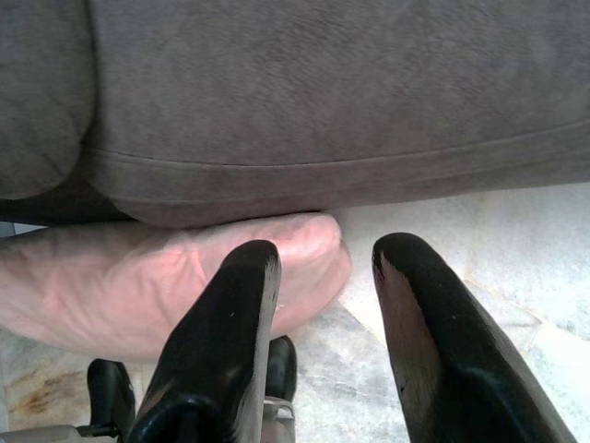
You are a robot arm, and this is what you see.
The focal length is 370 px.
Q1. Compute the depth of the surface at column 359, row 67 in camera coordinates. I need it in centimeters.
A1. Its depth is about 23.2 centimeters.

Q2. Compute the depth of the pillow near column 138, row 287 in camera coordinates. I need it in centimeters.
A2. Its depth is about 36.3 centimeters.

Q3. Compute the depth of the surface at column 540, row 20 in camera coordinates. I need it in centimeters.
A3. Its depth is about 22.4 centimeters.

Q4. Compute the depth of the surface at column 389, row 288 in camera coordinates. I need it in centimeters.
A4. Its depth is about 8.8 centimeters.

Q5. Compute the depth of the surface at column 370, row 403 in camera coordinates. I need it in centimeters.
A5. Its depth is about 60.7 centimeters.

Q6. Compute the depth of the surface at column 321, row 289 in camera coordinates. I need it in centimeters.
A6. Its depth is about 43.1 centimeters.

